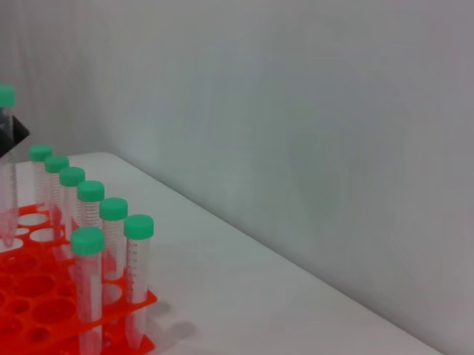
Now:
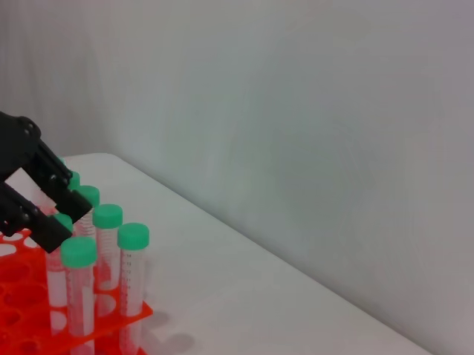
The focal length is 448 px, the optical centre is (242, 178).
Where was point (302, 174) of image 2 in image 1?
[298, 170]
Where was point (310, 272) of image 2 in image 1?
[307, 265]
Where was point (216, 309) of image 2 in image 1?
[216, 299]
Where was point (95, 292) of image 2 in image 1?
[102, 281]
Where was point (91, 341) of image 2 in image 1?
[99, 327]
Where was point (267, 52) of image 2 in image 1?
[264, 53]
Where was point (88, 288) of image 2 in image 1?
[96, 276]
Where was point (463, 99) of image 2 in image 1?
[451, 97]
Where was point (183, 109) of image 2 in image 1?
[182, 109]
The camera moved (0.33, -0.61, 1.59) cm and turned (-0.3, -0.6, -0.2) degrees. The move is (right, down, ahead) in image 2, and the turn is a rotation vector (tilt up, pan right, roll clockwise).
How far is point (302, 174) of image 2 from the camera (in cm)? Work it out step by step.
Match in image 1: (298, 170)
Lens distortion: small
Without the rotation = (298, 170) rotated by (0.3, 0.6, 0.2) degrees = (303, 168)
Shift in y = 168 - 174 = -6 px, too small to triangulate
Depth ≈ 44.4 cm
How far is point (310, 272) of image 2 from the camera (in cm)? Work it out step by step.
Match in image 1: (307, 265)
Lens distortion: small
Without the rotation = (307, 265) rotated by (0.3, 0.6, 0.2) degrees = (311, 263)
Shift in y = 263 - 272 = -9 px, too small to triangulate
Depth ≈ 45.8 cm
